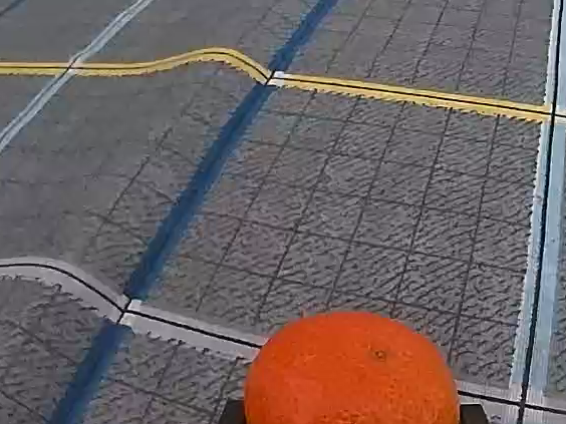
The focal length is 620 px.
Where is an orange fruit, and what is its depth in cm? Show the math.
Location: (350, 401)
Endpoints: (245, 416), (458, 416)
Size in the image = 458 - 245 = 213 px
Actual size: about 3.7 cm
Distance from the camera = focal length * actual size / size in the image = 620 * 3.7 / 213 = 10.8 cm
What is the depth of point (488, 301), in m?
0.15
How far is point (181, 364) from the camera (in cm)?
14.5
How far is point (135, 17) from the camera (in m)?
0.27
